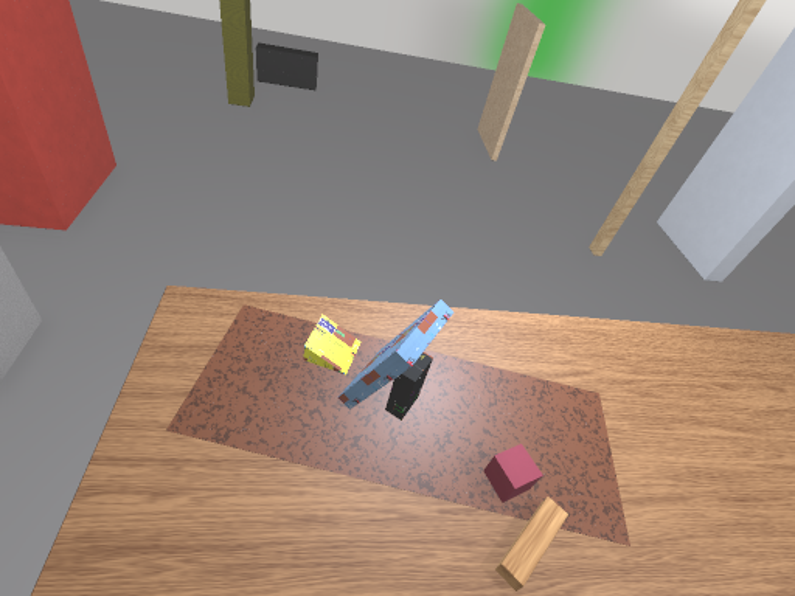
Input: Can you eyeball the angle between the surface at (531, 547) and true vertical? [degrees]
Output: 90
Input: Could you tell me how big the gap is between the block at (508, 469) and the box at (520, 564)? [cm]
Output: 2.3
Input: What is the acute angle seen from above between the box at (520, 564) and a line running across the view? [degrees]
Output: 46
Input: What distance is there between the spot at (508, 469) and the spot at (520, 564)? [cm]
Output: 11.5
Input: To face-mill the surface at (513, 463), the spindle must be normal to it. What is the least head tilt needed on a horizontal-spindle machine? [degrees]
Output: 90
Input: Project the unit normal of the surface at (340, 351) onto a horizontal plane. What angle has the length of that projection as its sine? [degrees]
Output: 27
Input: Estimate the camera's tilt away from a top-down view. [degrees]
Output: 47
